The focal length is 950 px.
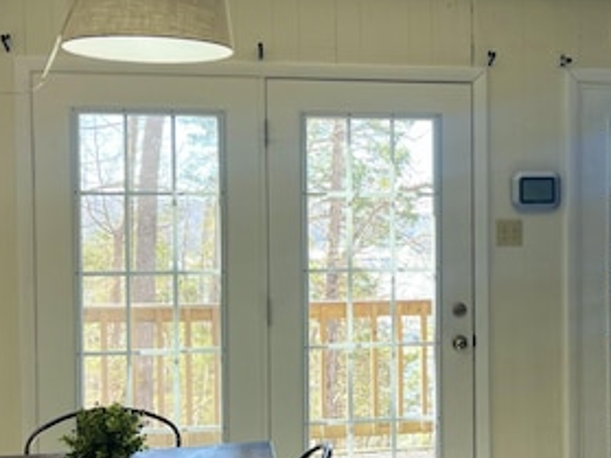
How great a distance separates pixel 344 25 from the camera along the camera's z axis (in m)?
4.11

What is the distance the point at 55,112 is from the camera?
406cm

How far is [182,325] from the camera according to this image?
4.08 meters

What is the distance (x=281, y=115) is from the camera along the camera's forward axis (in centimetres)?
410

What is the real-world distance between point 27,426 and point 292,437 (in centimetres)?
106

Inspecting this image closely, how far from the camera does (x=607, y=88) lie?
4.13 meters

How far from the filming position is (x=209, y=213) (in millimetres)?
4087

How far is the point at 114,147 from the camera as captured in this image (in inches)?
160

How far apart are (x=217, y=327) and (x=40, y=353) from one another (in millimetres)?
699

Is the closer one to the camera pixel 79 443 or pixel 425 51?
pixel 79 443

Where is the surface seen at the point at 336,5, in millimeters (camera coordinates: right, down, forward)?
(137, -947, 4110)

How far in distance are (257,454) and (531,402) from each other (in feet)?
5.55

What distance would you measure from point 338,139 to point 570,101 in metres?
1.04

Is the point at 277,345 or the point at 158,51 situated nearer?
the point at 158,51

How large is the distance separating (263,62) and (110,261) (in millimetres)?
1033

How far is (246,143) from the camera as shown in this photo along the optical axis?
4079 millimetres

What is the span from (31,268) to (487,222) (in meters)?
1.88

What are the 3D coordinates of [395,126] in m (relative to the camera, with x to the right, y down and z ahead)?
(0.39, -0.44, 4.13)

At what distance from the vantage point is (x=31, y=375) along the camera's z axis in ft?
13.3

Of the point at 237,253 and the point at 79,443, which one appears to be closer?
the point at 79,443

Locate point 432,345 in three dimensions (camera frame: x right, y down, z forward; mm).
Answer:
(556, 510, 4142)
